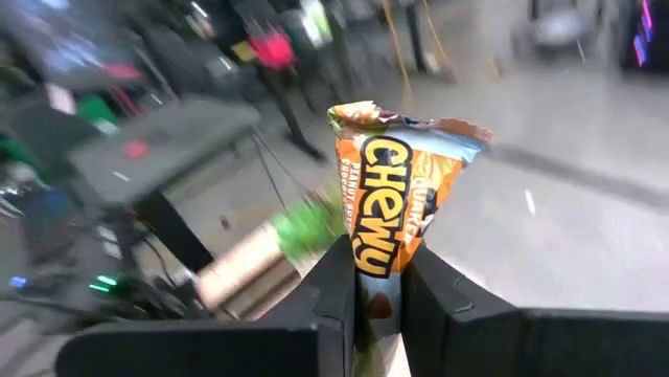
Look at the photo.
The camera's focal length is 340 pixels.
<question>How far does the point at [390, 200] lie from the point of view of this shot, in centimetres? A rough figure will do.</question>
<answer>9 centimetres</answer>
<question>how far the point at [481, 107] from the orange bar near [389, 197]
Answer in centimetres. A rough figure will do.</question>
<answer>267 centimetres</answer>
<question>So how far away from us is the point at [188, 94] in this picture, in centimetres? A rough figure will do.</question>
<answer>131 centimetres</answer>
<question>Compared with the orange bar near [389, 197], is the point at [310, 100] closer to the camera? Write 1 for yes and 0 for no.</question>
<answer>0</answer>
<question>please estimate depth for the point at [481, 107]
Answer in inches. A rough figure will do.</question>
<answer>97 inches</answer>
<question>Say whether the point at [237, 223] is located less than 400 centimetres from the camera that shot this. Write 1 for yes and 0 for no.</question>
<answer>1</answer>
